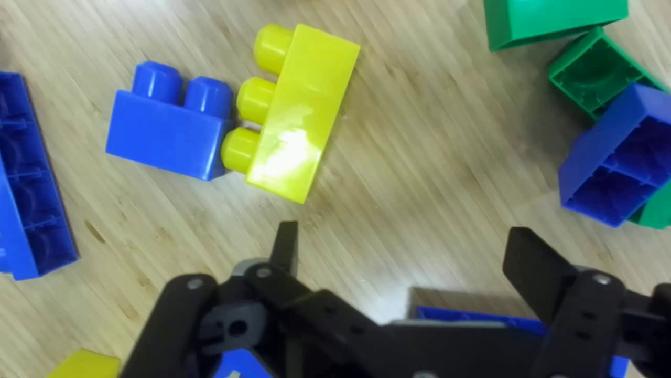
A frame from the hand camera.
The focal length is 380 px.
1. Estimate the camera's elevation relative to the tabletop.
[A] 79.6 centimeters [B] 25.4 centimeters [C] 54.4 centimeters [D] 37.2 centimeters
B
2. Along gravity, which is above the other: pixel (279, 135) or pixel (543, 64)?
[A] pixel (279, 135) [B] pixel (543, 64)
A
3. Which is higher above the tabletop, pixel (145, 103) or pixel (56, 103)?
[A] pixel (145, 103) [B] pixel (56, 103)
A
